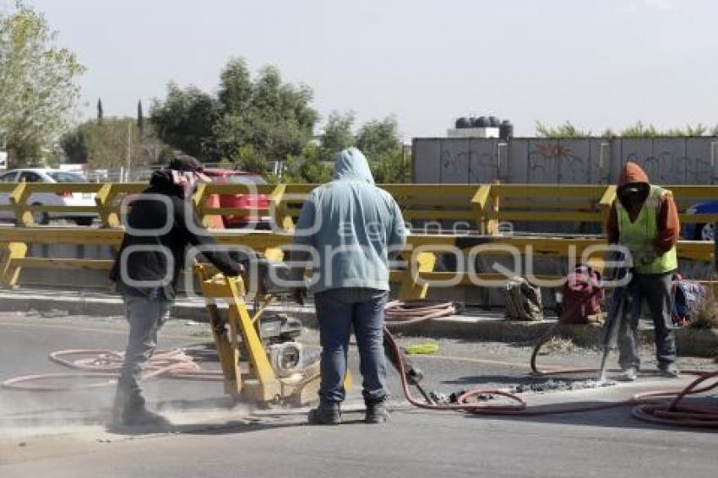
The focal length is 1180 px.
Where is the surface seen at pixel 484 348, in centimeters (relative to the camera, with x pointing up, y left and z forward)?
(-110, -126, 1187)

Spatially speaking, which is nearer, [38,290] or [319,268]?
[319,268]

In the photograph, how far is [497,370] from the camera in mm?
10508

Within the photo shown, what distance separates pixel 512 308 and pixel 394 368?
2988mm

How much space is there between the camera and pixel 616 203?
10219mm

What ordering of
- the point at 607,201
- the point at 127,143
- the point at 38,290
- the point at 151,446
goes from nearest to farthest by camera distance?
the point at 151,446 < the point at 607,201 < the point at 38,290 < the point at 127,143

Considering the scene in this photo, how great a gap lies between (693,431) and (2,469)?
4.15 m

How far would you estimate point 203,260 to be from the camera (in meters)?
12.2

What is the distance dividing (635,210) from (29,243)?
9823 mm

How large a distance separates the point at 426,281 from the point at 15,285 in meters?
6.47

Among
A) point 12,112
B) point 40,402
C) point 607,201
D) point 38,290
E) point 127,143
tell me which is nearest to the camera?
point 40,402

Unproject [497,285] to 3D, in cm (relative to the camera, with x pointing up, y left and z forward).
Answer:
(-51, -154, 1315)

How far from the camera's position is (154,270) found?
7793mm

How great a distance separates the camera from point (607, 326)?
392 inches

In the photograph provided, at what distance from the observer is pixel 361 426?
25.2 ft

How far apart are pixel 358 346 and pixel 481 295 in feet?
19.1

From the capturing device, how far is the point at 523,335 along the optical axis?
39.5 feet

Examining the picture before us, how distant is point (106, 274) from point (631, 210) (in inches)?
334

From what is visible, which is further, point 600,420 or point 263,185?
point 263,185

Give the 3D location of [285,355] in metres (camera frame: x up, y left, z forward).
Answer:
(-0.82, 0.51, 8.29)

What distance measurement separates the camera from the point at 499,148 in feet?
108

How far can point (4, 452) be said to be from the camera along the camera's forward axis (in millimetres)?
6879
